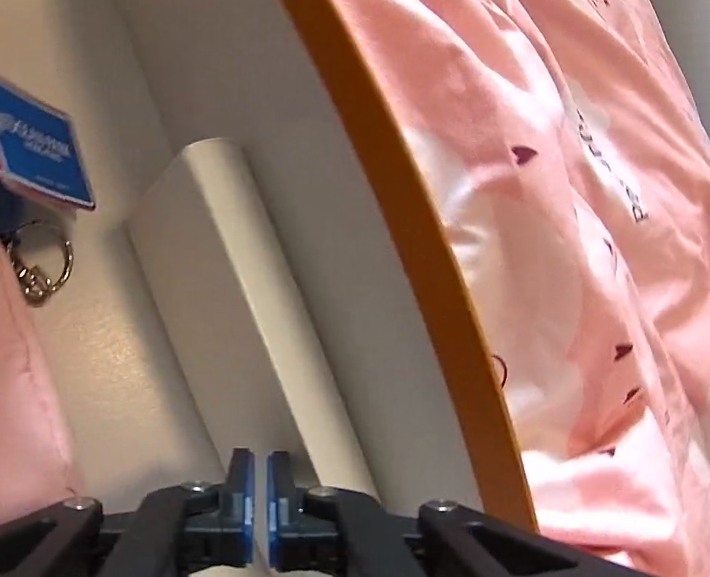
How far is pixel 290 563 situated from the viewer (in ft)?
0.30

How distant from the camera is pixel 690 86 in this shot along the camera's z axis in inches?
59.54

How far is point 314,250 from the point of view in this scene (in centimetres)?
16.5

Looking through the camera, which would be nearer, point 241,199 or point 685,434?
point 241,199

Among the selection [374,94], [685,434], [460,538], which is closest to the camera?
[460,538]

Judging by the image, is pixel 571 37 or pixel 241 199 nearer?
pixel 241 199

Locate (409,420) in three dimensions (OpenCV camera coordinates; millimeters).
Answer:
(17, 38, 157)

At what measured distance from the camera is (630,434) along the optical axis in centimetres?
28.3

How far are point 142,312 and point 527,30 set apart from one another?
404mm

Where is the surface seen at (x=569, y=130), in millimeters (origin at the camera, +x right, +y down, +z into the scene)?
(188, -137, 432)

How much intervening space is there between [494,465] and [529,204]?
14.8 cm

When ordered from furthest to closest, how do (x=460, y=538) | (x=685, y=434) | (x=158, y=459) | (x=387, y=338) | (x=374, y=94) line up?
(x=685, y=434), (x=158, y=459), (x=387, y=338), (x=374, y=94), (x=460, y=538)

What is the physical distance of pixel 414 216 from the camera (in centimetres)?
13.5

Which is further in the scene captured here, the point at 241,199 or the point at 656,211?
the point at 656,211

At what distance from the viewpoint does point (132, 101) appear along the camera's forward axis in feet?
0.68

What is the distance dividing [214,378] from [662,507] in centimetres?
23.8

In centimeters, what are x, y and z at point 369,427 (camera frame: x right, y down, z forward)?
(0.5, 4.4, 17.0)

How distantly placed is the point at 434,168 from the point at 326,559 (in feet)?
0.67

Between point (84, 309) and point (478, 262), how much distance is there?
0.576 feet

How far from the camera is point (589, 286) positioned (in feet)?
0.83

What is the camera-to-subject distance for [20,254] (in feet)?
0.55

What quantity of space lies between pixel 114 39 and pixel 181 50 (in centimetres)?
5.2

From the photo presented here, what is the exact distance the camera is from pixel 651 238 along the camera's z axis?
1.505 ft
